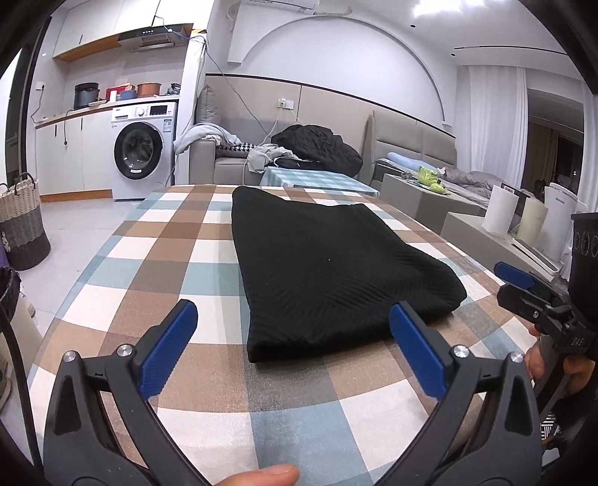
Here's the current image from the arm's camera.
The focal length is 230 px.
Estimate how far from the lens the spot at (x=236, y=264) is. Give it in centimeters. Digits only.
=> 31.6
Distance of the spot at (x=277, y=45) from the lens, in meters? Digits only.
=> 2.152
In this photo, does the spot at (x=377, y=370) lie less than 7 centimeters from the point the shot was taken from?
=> No
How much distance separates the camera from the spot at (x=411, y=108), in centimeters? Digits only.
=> 293.2
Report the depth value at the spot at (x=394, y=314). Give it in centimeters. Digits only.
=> 10.7
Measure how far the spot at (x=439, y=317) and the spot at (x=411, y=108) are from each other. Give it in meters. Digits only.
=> 3.840
